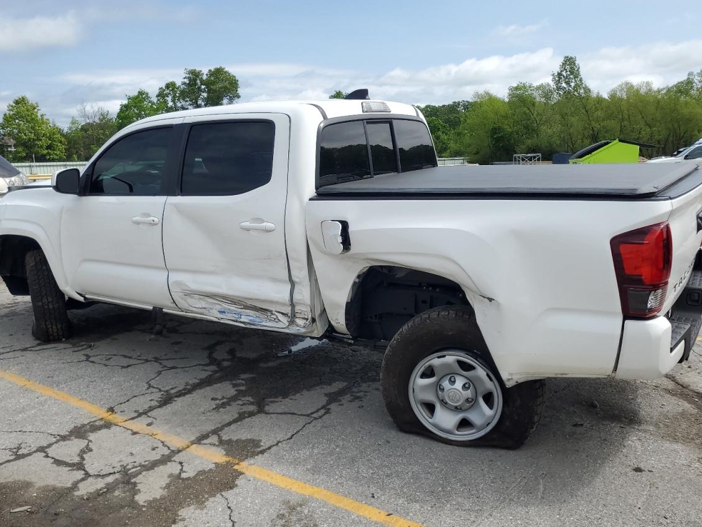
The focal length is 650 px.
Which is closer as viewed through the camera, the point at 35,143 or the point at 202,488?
the point at 202,488

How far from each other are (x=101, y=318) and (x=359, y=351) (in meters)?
2.98

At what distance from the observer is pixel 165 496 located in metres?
3.24

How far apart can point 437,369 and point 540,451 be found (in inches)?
29.1

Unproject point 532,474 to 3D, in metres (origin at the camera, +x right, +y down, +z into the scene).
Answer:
(0.94, 1.09, 3.32)

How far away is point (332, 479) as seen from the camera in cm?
337

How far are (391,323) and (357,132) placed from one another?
1.37 meters

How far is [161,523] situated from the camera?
3.01 metres

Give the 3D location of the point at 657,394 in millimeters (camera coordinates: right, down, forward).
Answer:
(2066, 879, 4326)

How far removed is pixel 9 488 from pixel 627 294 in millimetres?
3225

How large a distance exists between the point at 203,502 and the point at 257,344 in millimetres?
2541

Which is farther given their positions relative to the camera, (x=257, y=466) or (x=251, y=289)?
(x=251, y=289)

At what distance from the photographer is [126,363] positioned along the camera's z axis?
5318 mm

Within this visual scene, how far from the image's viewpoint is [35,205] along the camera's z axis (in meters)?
5.61

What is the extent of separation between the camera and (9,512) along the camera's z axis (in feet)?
10.3

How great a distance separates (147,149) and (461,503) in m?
3.39

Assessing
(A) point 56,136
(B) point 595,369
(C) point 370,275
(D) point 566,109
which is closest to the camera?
(B) point 595,369

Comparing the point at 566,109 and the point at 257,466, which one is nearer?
the point at 257,466

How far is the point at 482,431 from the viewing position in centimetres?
353

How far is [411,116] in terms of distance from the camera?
5.28m

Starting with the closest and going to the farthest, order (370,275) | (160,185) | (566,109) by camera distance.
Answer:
(370,275)
(160,185)
(566,109)

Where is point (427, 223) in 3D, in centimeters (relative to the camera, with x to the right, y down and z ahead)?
(39, -21, 333)

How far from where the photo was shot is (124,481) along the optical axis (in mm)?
3412
